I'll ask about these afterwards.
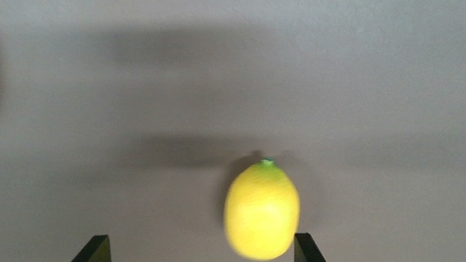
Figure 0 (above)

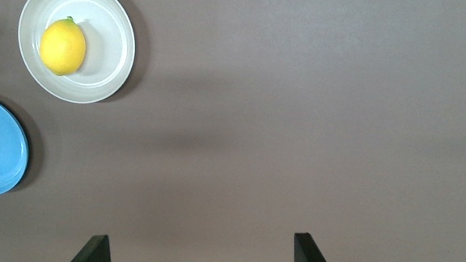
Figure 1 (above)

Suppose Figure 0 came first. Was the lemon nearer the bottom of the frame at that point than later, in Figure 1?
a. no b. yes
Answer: b
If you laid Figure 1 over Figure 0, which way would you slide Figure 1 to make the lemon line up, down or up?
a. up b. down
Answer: b
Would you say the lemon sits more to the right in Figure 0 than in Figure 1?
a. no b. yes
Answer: b
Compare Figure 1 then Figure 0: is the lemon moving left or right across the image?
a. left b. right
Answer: b
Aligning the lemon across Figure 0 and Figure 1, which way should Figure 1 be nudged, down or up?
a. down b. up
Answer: a
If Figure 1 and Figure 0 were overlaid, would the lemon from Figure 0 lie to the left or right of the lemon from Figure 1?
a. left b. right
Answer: b
